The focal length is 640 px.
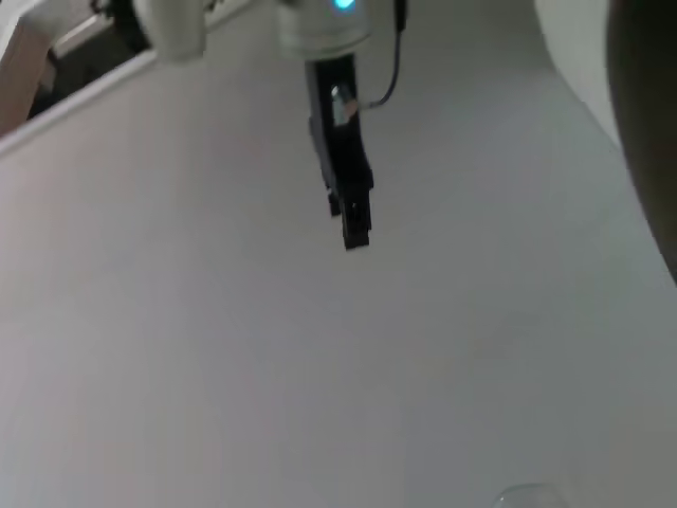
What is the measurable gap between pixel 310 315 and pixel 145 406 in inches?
6.91

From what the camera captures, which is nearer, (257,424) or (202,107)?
(257,424)

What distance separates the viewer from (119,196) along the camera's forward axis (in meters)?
0.79

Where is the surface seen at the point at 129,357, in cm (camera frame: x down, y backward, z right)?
(9.9, -63.8, -19.9)

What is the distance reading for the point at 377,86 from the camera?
29.18 inches

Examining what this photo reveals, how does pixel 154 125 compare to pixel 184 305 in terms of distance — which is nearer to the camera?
pixel 184 305

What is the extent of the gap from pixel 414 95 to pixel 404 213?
16.4 cm

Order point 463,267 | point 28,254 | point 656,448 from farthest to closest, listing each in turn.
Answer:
1. point 28,254
2. point 463,267
3. point 656,448

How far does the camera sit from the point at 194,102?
2.752 feet

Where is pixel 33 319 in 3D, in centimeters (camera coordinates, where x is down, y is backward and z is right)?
(6.9, -72.4, -33.1)

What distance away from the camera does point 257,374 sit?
577 mm

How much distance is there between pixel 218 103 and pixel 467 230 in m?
0.39

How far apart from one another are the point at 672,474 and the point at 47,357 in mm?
590

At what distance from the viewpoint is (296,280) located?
63.2 centimetres

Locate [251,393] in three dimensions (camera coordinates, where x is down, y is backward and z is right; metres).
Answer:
(0.120, -0.569, -0.071)

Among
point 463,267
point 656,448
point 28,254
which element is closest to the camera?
point 656,448

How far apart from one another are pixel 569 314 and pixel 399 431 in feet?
0.56

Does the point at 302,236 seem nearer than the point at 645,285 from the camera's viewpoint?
No

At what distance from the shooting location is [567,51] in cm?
64.9

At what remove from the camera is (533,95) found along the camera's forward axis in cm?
67.1

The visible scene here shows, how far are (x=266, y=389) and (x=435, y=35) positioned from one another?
18.25 inches

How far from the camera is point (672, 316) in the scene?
511 millimetres

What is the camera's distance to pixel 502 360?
1.728 feet
